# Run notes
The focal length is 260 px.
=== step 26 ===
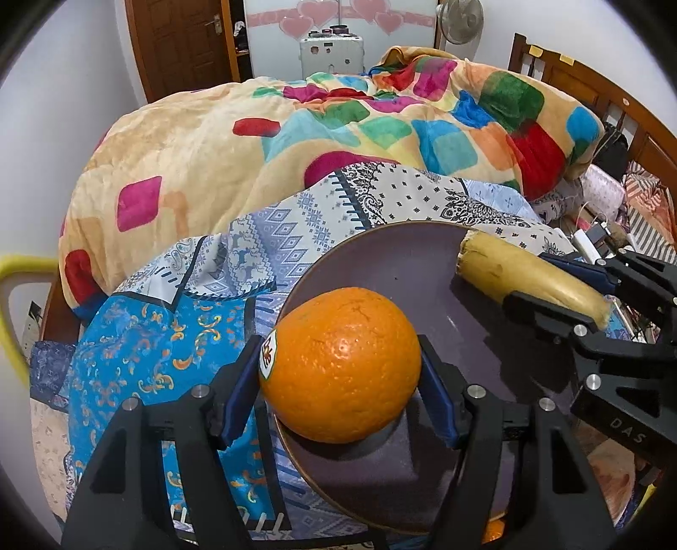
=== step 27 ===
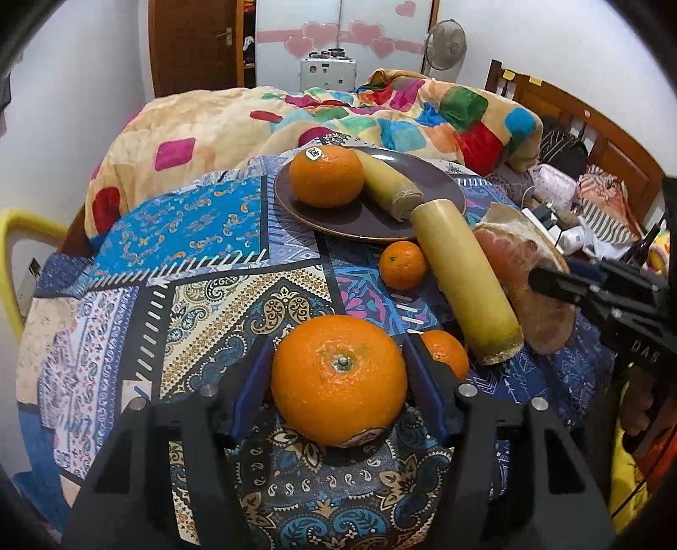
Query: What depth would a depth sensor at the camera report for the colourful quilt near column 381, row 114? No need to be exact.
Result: It's about 23 inches away.
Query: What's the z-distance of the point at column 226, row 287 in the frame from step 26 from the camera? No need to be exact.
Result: 11 inches or so.
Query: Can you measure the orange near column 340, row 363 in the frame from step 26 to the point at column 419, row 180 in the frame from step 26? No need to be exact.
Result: 11 inches or so.
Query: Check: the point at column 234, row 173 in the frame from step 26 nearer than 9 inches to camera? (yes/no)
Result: no
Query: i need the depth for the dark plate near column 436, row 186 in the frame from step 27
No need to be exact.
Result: Approximately 10 inches.
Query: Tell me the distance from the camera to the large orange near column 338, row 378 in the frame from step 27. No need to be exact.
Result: I'd say 4 inches.
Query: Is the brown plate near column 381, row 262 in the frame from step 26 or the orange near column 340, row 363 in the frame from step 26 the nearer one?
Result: That's the orange.
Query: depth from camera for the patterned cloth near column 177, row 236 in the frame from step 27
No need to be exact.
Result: Close to 8 inches.
